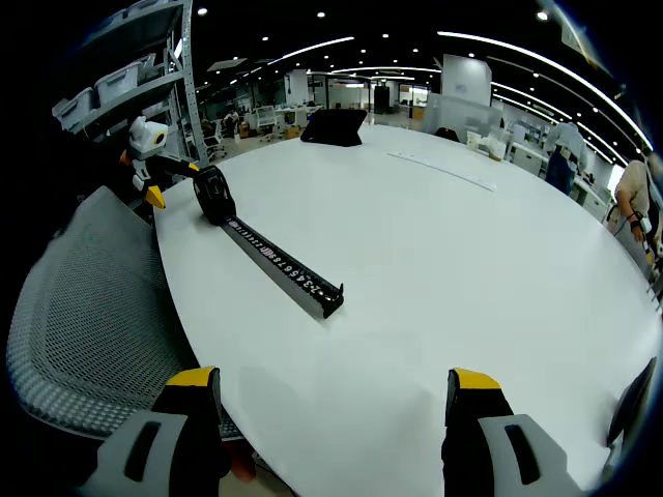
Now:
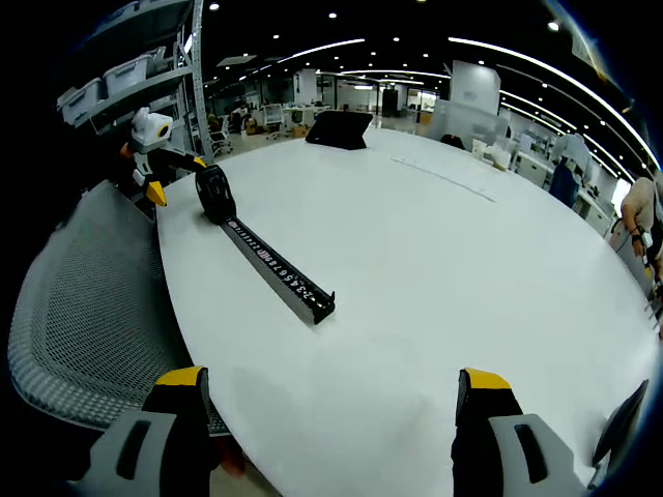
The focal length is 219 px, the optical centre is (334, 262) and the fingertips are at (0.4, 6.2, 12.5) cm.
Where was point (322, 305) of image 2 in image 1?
[331, 298]
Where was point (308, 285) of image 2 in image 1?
[315, 279]
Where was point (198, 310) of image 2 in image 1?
[202, 311]
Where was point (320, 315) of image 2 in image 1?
[329, 308]
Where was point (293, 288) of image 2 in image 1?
[300, 283]
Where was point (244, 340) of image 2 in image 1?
[252, 338]
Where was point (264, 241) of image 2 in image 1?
[267, 239]
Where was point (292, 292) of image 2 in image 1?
[299, 287]
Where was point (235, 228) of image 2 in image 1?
[236, 227]
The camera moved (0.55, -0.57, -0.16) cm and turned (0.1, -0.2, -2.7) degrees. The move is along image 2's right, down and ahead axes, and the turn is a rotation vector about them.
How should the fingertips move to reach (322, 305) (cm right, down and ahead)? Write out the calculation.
In image 1: (331, 298)
Lens distortion: small
With the camera's turn undone = (331, 298) rotated by (-0.1, 0.2, 2.7) degrees = (330, 298)
Shift in x = 330 - 322 = 8 px, too small to triangulate
Estimated depth ≈ 18.1 cm
Right of the camera = (x - centre x) * depth / focal length = (322 - 334) * 18.1 / 219 = -1.0 cm
Down from the camera = (y - centre y) * depth / focal length = (305 - 262) * 18.1 / 219 = 3.6 cm
Offset = (right, down, depth) - fingertips = (-1.0, 3.6, 18.1) - (0.4, 6.2, 12.5) = (-1.4, -2.6, 5.6) cm
Between the fingers? no
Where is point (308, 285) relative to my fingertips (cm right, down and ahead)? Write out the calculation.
In image 1: (315, 279)
Lens distortion: small
With the camera's turn undone = (315, 279) rotated by (-0.1, 0.2, 2.7) degrees = (315, 278)
Shift in x = 315 - 308 = 7 px, too small to triangulate
Estimated depth ≈ 19.8 cm
Right of the camera = (x - centre x) * depth / focal length = (308 - 334) * 19.8 / 219 = -2.4 cm
Down from the camera = (y - centre y) * depth / focal length = (285 - 262) * 19.8 / 219 = 2.1 cm
Offset = (right, down, depth) - fingertips = (-2.4, 2.1, 19.8) - (0.4, 6.2, 12.5) = (-2.8, -4.1, 7.3) cm
Between the fingers? no
